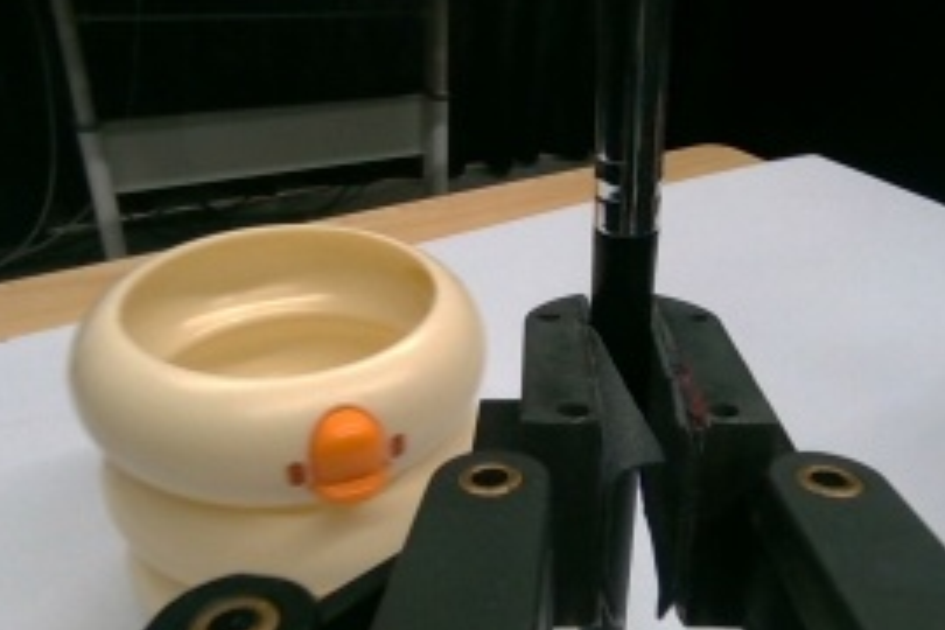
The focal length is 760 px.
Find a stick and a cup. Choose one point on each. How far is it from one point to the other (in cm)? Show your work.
Stick: pixel (635, 64), depth ≈ 7.5 cm
Cup: pixel (278, 393), depth ≈ 16.4 cm
Difference in the image plane ≈ 7.7 cm
Depth difference = 16.4 − 7.5 = 8.9 cm
Distance = √(difference in the image plane² + depth difference²) = √(7.7² + 8.9²) = 11.8 cm
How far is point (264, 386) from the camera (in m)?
0.165
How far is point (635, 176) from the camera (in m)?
0.080
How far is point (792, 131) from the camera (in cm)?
145.4
